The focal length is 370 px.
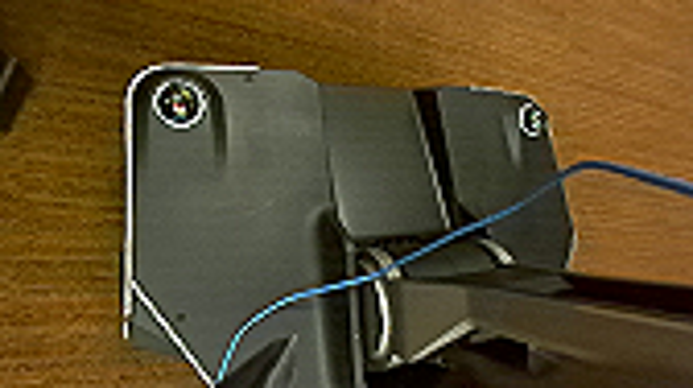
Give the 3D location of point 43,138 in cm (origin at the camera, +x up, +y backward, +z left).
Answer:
(8.6, -57.2, 46.5)

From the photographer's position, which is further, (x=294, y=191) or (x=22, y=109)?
(x=22, y=109)

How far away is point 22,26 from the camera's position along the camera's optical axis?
59.4 cm

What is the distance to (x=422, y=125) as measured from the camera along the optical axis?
602 millimetres

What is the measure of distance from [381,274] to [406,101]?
13.26 inches

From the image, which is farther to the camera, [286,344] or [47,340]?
[47,340]

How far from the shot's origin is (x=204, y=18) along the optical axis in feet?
1.998

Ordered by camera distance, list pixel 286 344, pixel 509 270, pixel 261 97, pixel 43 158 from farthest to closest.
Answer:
1. pixel 43 158
2. pixel 261 97
3. pixel 509 270
4. pixel 286 344

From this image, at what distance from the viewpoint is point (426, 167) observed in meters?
0.584

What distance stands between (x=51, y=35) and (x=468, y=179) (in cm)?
71.0

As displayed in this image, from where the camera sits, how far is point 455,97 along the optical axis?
0.593m

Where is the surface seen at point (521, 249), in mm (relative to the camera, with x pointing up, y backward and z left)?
(-86, -577, -270)

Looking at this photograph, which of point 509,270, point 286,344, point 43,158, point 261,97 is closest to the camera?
point 286,344

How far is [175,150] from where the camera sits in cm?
41.8

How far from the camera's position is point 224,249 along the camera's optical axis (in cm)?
41.2

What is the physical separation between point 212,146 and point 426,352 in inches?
12.52

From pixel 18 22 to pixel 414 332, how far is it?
74.4cm

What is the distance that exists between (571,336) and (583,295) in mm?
90

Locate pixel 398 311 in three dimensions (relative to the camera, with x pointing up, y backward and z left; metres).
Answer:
(-0.114, -0.364, -0.050)

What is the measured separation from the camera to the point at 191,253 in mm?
402

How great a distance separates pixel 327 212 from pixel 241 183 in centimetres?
10.8

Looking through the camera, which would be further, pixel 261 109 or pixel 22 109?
pixel 22 109

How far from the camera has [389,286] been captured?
0.371m
